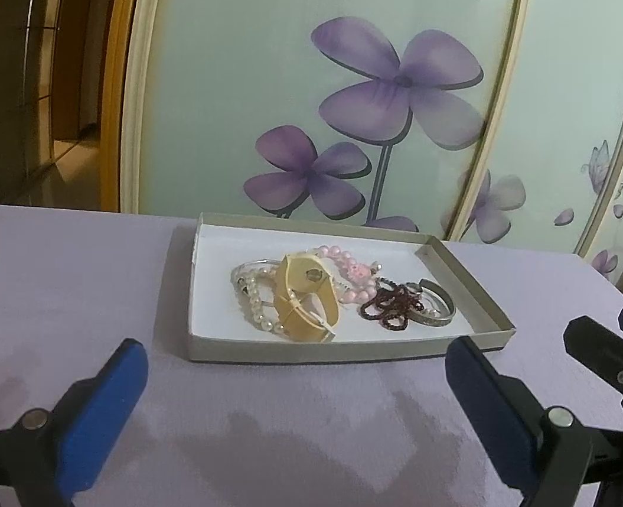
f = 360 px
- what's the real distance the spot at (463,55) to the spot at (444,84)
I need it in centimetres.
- Approx. 8.9 centimetres
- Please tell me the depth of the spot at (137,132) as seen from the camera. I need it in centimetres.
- Approx. 62.7 centimetres
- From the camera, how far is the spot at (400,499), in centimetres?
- Approx. 17.9 centimetres
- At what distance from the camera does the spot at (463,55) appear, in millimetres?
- Approx. 699 millimetres
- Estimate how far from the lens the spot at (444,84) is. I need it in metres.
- Approx. 0.731 metres
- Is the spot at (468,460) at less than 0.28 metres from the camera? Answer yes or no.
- Yes
